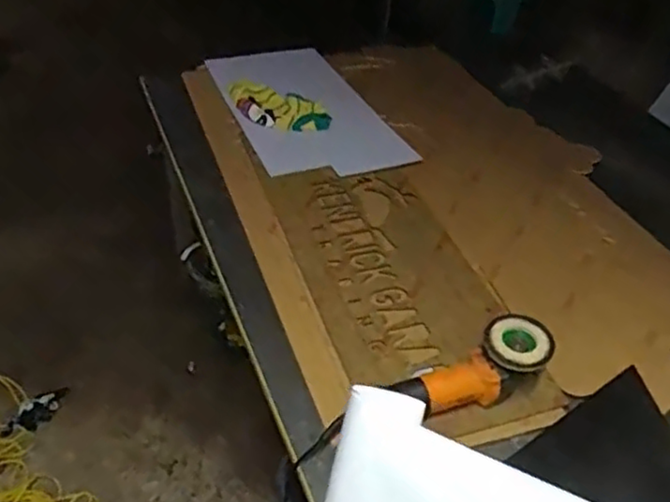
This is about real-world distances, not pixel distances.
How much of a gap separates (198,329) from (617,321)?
1266 mm

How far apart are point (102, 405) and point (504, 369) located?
53.24 inches

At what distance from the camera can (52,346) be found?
2115mm

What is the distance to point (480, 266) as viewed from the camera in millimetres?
1246

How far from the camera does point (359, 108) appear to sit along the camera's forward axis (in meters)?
1.68

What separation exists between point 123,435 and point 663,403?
4.554 feet

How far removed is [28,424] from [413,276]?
1.23 metres

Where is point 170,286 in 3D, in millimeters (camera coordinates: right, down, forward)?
(-518, 110, 2162)

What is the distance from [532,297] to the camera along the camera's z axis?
3.964ft

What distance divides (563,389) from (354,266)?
414mm

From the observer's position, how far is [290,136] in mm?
1568

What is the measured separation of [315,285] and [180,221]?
0.91m

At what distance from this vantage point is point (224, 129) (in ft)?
5.34

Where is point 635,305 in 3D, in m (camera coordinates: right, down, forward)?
(0.521, 0.095, 1.180)

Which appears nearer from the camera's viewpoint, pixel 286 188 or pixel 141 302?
pixel 286 188

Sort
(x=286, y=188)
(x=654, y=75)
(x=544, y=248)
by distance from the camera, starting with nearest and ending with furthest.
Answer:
(x=544, y=248), (x=286, y=188), (x=654, y=75)

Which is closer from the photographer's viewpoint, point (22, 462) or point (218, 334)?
point (22, 462)

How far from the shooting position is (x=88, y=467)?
1.79 metres

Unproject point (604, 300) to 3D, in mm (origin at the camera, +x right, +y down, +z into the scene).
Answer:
(473, 86, 1195)

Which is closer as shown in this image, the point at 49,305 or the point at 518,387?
the point at 518,387

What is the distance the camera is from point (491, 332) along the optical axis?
3.233ft

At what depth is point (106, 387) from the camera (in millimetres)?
1980

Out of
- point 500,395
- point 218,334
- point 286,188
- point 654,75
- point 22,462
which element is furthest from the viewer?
point 654,75
